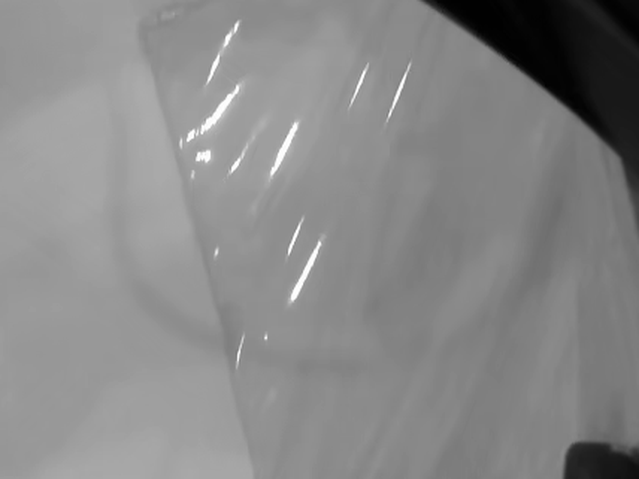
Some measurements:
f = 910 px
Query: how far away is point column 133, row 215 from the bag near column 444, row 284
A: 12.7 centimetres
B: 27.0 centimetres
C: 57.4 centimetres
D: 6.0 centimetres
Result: A: 12.7 centimetres
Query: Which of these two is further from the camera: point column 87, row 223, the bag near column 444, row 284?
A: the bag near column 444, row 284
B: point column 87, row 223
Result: B: point column 87, row 223
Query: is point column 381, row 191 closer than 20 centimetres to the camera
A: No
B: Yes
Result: A: No
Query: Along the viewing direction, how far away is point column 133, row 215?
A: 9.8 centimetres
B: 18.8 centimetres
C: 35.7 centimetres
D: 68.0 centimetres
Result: C: 35.7 centimetres
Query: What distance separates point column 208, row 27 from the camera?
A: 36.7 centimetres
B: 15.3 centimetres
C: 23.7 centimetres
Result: A: 36.7 centimetres
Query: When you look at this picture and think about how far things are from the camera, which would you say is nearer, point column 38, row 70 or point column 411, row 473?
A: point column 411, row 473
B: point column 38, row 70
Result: A: point column 411, row 473
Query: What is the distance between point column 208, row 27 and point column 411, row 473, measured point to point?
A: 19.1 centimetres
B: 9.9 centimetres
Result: A: 19.1 centimetres
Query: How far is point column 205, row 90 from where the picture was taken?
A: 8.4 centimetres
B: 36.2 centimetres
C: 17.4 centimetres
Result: B: 36.2 centimetres
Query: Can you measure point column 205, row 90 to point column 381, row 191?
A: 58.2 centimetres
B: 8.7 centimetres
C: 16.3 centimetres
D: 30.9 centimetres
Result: B: 8.7 centimetres
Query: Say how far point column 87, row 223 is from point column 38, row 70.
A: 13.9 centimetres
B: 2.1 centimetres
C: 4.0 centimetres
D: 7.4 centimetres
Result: D: 7.4 centimetres
